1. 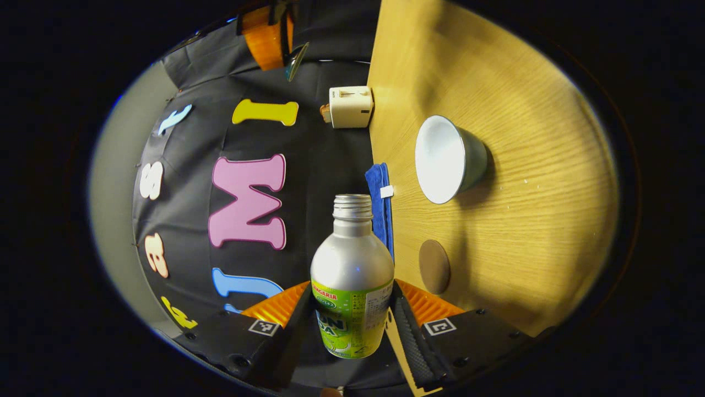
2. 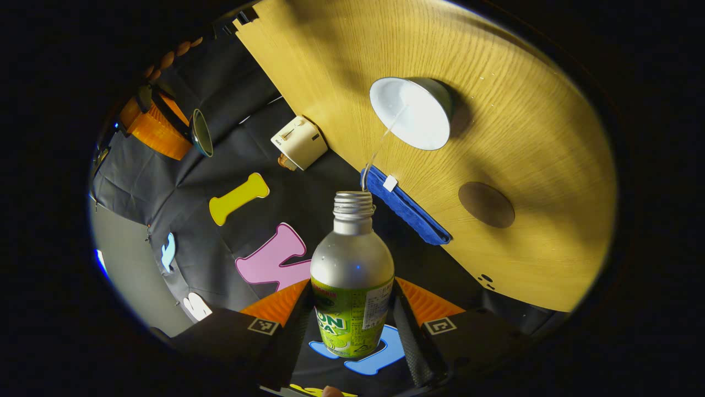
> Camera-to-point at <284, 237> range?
~510 millimetres
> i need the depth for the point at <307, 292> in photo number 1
~112 millimetres
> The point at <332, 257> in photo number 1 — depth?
~100 millimetres
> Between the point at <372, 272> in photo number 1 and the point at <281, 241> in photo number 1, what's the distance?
~459 millimetres
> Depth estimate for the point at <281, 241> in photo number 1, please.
~485 millimetres
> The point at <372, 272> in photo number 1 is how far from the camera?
~96 millimetres
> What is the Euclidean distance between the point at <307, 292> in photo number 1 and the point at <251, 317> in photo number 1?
~52 millimetres
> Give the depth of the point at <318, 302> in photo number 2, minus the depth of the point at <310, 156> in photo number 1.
-433 millimetres
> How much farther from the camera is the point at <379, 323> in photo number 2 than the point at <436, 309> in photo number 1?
24 millimetres
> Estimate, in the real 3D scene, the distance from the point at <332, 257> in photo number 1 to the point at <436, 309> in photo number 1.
~77 millimetres
